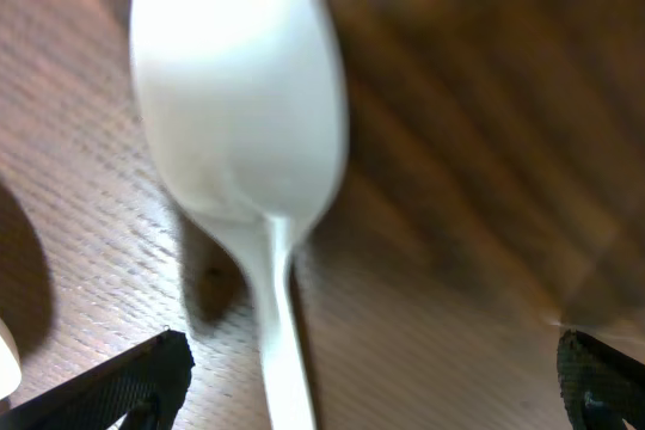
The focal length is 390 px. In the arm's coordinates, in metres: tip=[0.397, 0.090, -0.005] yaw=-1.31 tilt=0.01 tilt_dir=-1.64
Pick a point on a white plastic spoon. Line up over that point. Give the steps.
White plastic spoon: at (238, 77)
Where the gripper would land: (365, 334)
Error right in the picture ≈ -0.022 m
Error up in the picture ≈ 0.064 m
Picture right, in the arm's axes = (cos(yaw), sin(yaw)) = (cos(-1.31), sin(-1.31)) = (0.258, -0.966)
Picture up, in the arm's axes = (-sin(yaw), cos(yaw)) = (0.966, 0.258)
Move = error right * picture right + error up * picture up = -0.022 * (0.258, -0.966) + 0.064 * (0.966, 0.258) = (0.056, 0.038) m
New position = tip + move = (0.397, 0.090) + (0.056, 0.038) = (0.453, 0.128) m
Length of the move = sqrt(0.056^2 + 0.038^2) = 0.068 m
Lined up to begin with (within 0.02 m)? 0.068 >= 0.02, so no
